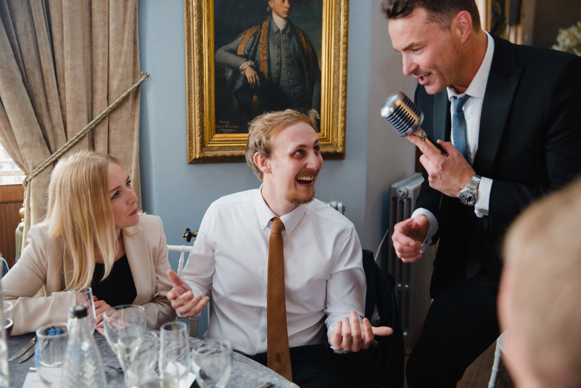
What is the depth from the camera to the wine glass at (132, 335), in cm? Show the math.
Edges: (125, 305), (125, 372)
Real size across the line of sight ≈ 15.7 cm
Size in pixels = 372 − 305 = 67 px
Focal length ≈ 450 px
Distance = focal length × real size / size in pixels = 450 × 15.7 / 67 = 105.4 cm
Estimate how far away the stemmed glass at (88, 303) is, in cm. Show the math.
Edges: (91, 289), (91, 332)
Real size across the line of sight ≈ 10.6 cm
Size in pixels = 332 − 289 = 43 px
Distance = focal length × real size / size in pixels = 450 × 10.6 / 43 = 110.9 cm
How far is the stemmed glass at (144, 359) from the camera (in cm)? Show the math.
Edges: (156, 333), (128, 387)
Real size across the line of sight ≈ 13.1 cm
Size in pixels = √((156 − 128)² + (387 − 333)²) = 61 px
Distance = focal length × real size / size in pixels = 450 × 13.1 / 61 = 96.6 cm
